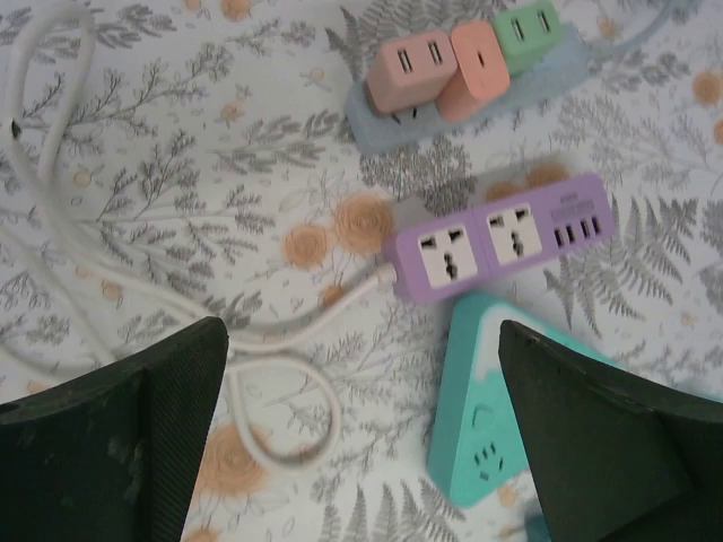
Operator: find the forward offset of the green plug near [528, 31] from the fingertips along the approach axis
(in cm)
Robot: 18.3 centimetres
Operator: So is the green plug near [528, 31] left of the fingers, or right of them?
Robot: Right
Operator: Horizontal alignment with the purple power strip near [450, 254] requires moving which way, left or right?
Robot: Right
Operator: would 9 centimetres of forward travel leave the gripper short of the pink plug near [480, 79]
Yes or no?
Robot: Yes
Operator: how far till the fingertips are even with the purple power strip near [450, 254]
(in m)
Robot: 0.109 metres
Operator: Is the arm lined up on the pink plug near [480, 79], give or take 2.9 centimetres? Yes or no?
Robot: No
